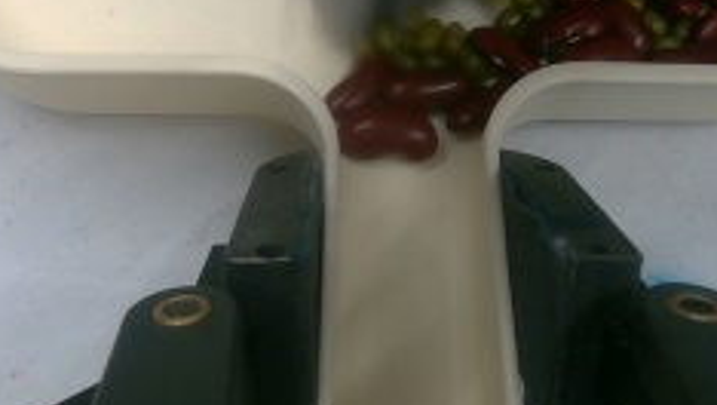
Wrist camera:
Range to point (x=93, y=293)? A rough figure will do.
The camera is separated from point (x=93, y=293) by 11 cm.
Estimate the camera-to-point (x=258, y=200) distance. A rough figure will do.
The range from the camera to point (x=258, y=200) is 8 cm.
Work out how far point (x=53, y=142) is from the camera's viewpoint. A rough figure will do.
Point (x=53, y=142) sits 12 cm from the camera.
